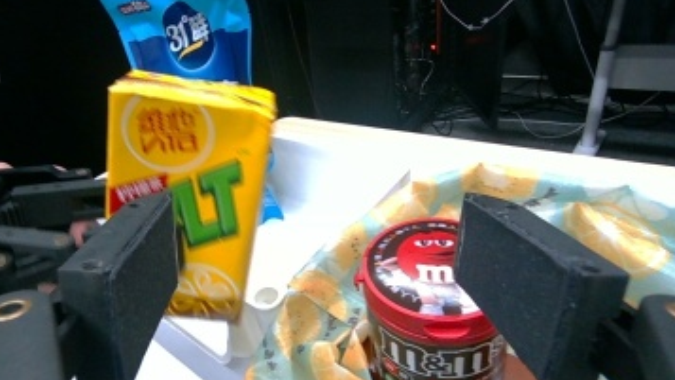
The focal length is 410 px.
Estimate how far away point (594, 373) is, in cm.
6.9
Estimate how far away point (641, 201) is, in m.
0.213
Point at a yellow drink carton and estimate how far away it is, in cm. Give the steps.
Position in the image: (190, 127)
Edge pixels: (106, 185), (260, 207)
Size in pixels = sqrt((260 - 106)^2 + (207 - 185)^2) = 156 px
True size ≈ 5.3 cm
Distance from the camera = focal length * true size / size in pixels = 410 * 5.3 / 156 = 13.9 cm
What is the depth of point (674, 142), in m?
1.479
